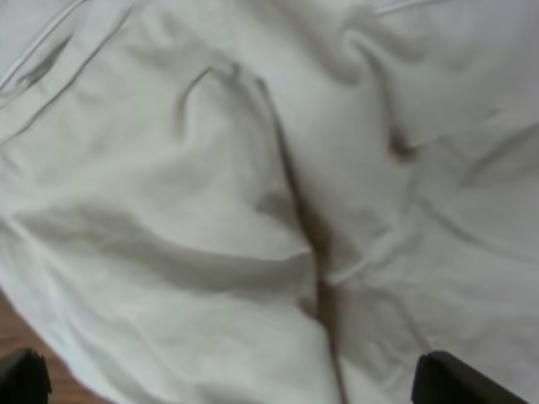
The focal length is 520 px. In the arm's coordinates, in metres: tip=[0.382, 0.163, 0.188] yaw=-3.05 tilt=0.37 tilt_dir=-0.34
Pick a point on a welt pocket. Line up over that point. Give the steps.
Welt pocket: at (35, 64)
Going straight down, the gripper lands at: (353, 160)
Gap right in the picture: about -0.203 m
Gap up in the picture: about 0.046 m
Picture right, in the arm's axes = (cos(yaw), sin(yaw)) = (cos(-3.05), sin(-3.05)) = (-0.996, -0.091)
Picture up, in the arm's axes = (-sin(yaw), cos(yaw)) = (0.091, -0.996)
Move = gap right * picture right + gap up * picture up = -0.203 * (-0.996, -0.091) + 0.046 * (0.091, -0.996) = (0.206, -0.027) m
Goal = tip + move = (0.382, 0.163) + (0.206, -0.027) = (0.588, 0.136) m
Distance to move = sqrt(0.206^2 + (-0.027)^2) = 0.208 m
Lined up before the move (within 0.02 m)? 0.208 >= 0.02, so no
